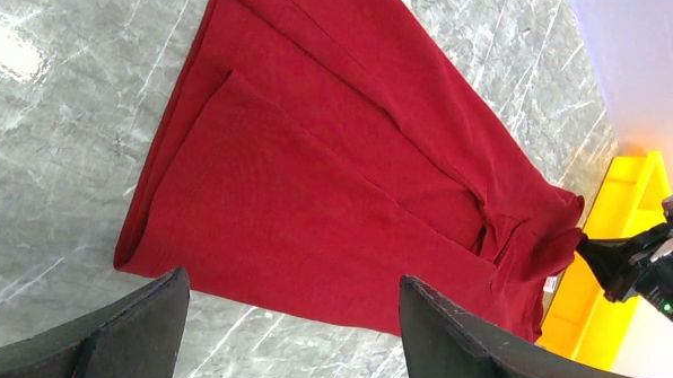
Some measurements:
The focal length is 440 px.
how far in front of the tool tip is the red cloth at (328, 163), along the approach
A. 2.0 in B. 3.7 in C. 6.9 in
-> C
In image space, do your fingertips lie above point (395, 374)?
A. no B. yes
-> B
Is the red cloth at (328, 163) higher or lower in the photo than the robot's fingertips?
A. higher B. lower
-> A
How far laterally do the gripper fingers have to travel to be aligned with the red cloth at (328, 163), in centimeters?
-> right by 1.7 cm
